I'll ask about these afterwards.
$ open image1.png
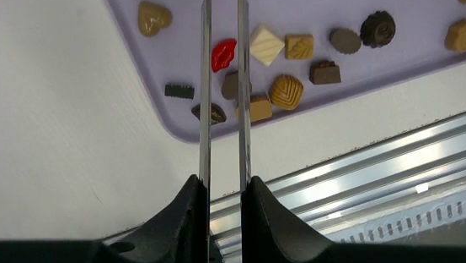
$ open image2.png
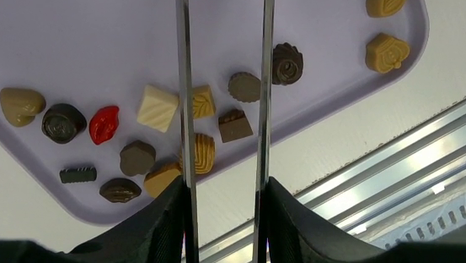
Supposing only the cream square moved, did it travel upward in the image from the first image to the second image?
No.
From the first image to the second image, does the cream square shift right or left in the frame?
Left.
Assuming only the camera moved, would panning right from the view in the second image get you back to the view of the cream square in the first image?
No.
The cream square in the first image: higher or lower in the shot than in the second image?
Higher.
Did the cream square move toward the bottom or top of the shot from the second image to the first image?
Top.
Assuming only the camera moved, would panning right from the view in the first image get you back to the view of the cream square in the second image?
Yes.
